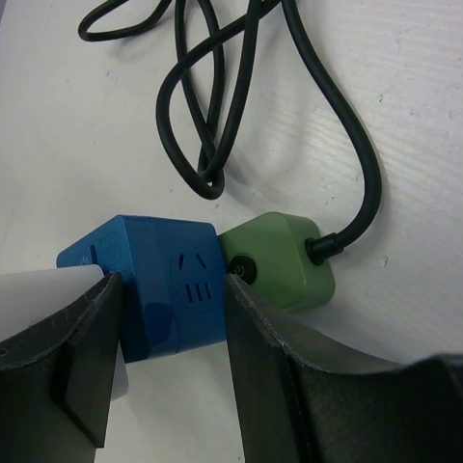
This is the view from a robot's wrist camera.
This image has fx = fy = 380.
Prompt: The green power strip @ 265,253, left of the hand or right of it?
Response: right

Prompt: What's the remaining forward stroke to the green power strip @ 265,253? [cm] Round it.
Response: 3

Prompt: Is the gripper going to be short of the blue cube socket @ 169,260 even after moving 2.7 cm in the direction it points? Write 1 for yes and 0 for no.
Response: 0

